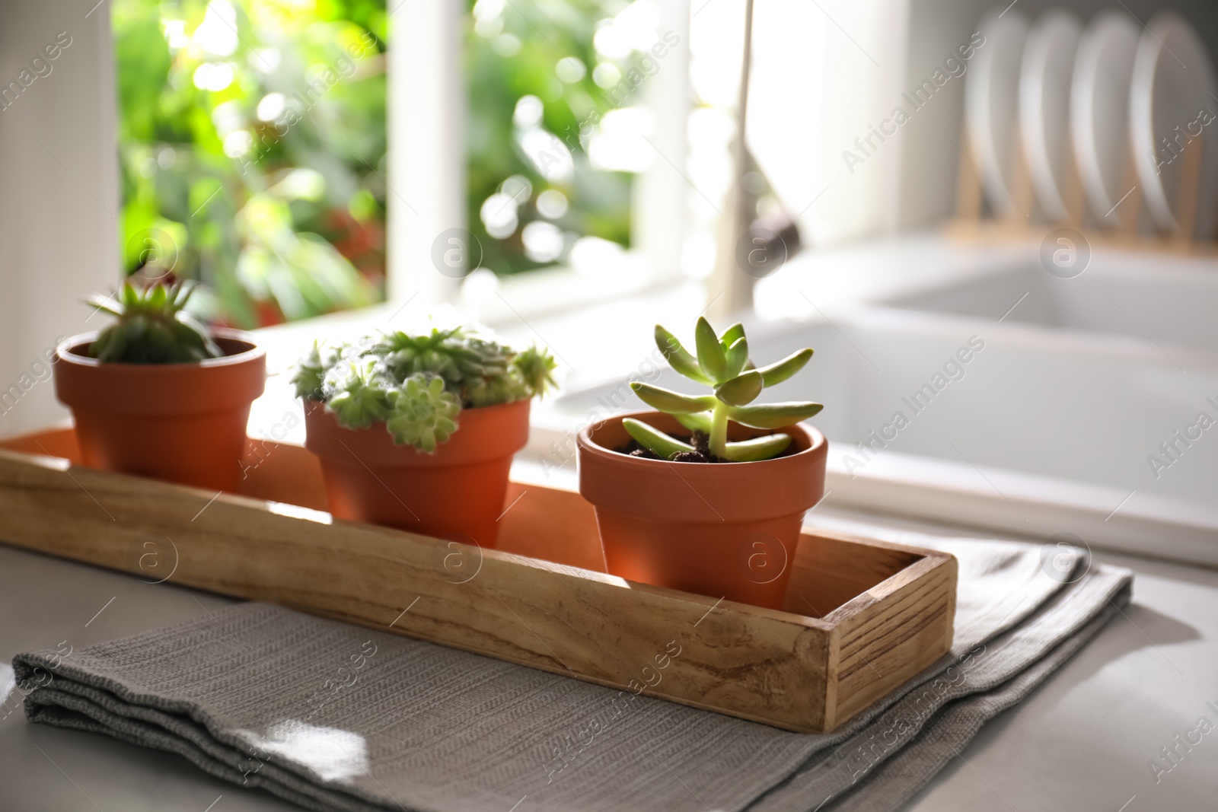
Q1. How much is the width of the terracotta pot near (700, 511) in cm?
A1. 8.0

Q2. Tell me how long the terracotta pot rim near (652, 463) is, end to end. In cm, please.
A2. 9.1

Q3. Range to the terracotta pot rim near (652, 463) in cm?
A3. 63.2

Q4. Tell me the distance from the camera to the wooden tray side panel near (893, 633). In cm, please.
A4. 63.8

